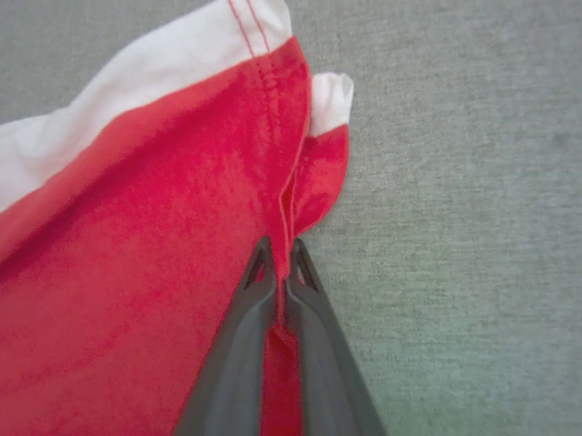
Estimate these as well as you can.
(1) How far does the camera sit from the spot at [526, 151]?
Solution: 9.7 cm
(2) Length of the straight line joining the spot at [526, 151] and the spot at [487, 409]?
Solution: 7.9 cm
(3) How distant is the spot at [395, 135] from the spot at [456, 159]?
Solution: 2.0 cm
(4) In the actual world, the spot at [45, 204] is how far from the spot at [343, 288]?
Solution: 11.4 cm
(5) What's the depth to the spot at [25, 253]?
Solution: 11.4 cm
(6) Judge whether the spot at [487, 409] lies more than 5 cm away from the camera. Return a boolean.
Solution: true
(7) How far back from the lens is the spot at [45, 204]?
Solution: 10.6 cm
